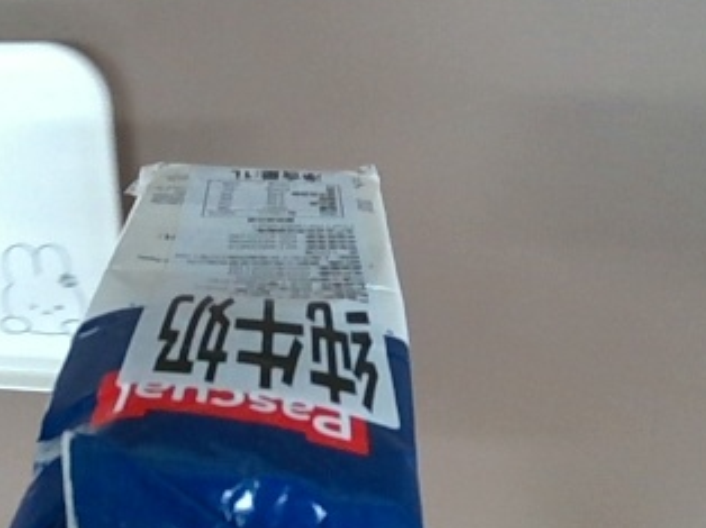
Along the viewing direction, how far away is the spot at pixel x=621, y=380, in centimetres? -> About 53.1 cm.
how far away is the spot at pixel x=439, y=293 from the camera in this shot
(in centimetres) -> About 51.6 cm.
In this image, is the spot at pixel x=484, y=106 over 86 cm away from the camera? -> No.
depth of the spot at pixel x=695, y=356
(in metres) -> About 0.522 m.
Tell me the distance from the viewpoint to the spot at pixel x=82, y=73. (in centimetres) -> About 46.9 cm.
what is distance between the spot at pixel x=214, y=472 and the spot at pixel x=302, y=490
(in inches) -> About 0.5 in.
